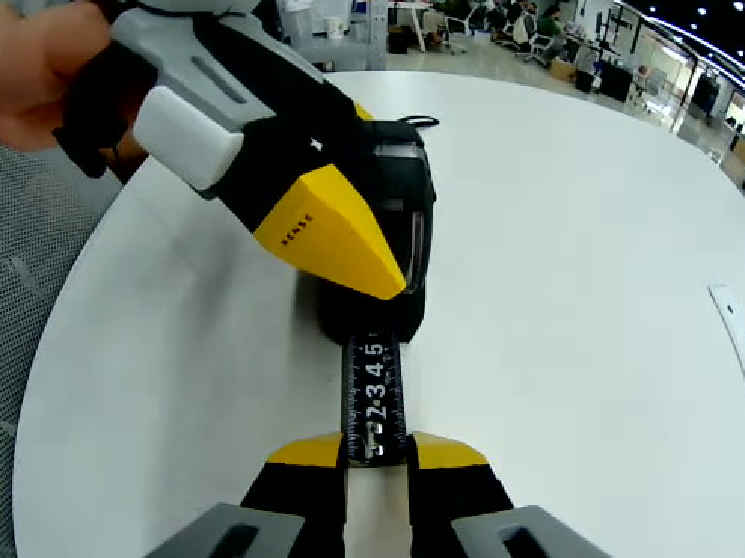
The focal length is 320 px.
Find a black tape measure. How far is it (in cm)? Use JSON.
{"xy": [373, 418], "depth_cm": 11.4}
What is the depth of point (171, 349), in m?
0.151
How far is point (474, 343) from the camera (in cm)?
15.4
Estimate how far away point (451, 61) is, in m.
3.193
